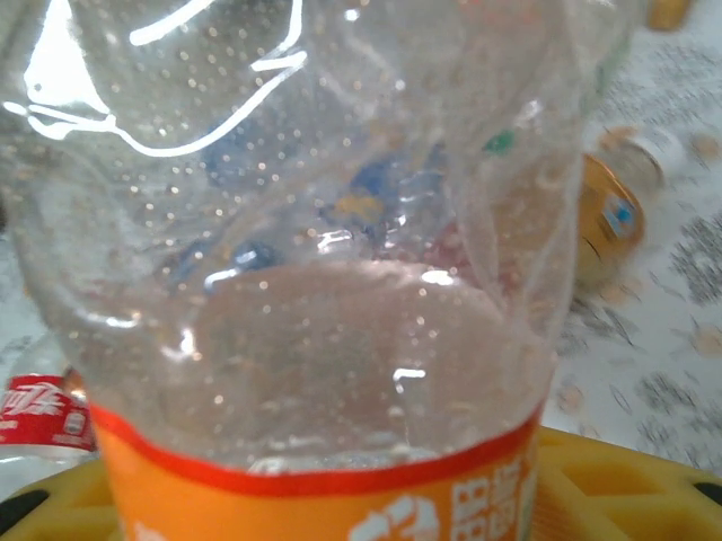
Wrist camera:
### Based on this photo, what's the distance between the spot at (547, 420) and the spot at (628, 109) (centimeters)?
20.6 cm

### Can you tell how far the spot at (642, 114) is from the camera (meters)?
0.277 m

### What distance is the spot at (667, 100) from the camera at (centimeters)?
27.4 cm

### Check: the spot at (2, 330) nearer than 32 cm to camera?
no

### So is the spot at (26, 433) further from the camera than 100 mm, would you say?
yes

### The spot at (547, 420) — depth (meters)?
0.218 m

